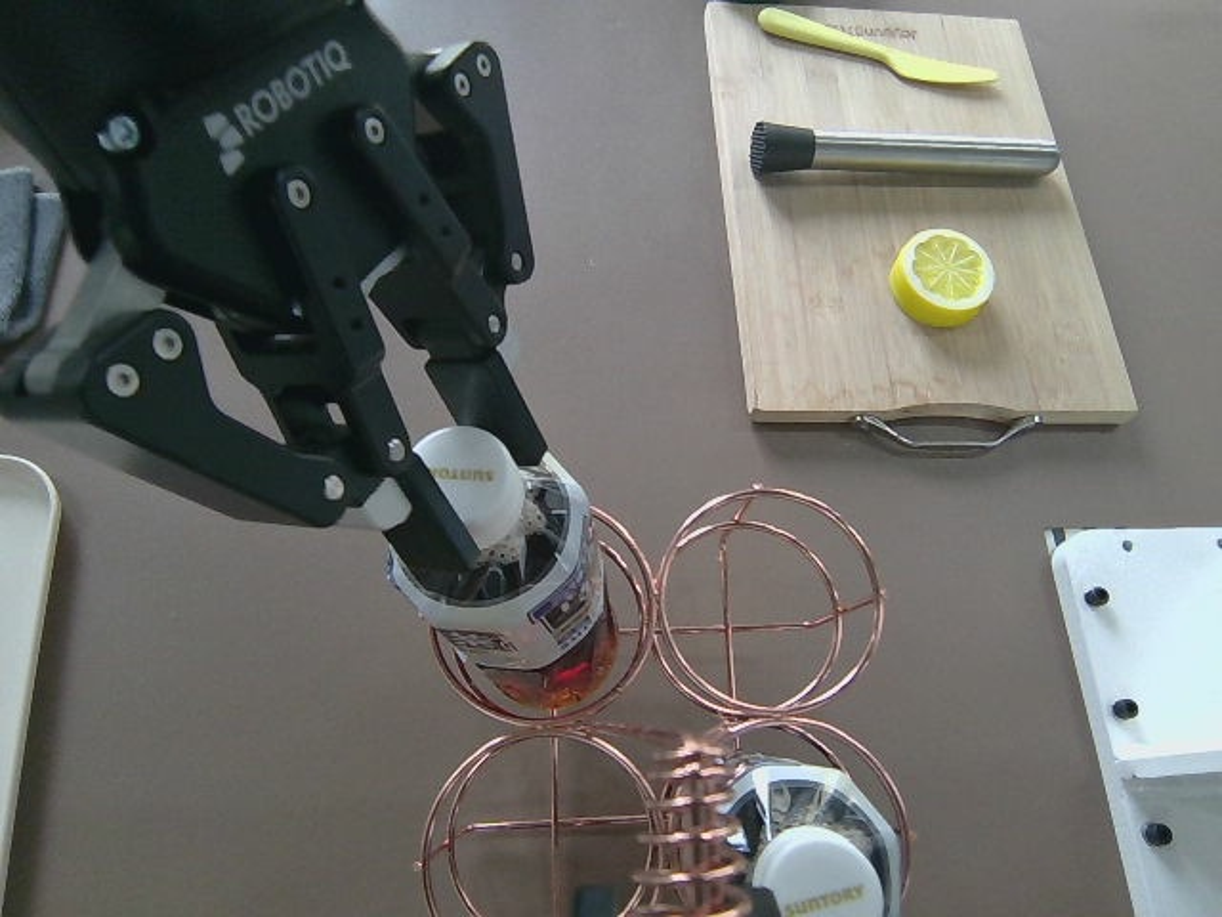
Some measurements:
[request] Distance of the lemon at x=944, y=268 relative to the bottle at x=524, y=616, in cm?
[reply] 39.4 cm
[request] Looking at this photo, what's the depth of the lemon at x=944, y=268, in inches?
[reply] 21.4 in
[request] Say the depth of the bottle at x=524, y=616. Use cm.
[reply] 27.0 cm
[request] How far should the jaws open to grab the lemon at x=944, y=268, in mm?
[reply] 59 mm
